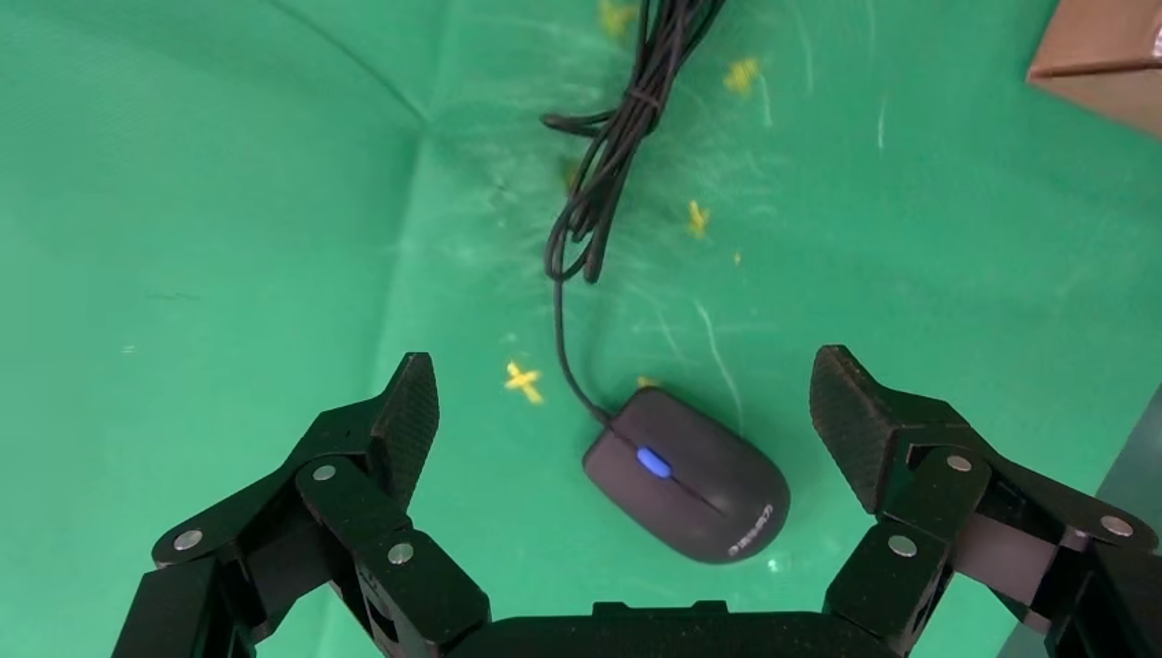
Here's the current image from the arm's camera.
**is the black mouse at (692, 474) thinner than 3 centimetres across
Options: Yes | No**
No

